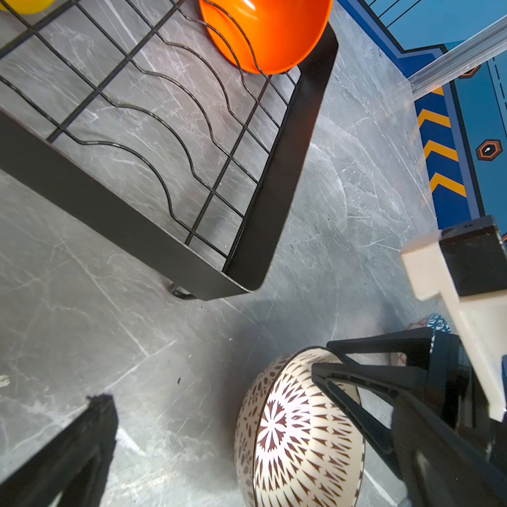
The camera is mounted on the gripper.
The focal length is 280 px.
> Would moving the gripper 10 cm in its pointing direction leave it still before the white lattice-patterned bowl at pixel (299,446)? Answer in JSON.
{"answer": false}
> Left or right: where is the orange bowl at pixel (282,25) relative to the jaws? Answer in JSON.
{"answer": "right"}
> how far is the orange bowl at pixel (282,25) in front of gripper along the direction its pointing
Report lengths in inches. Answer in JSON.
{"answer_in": 10.1}
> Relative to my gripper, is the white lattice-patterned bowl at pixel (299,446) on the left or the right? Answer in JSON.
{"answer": "right"}
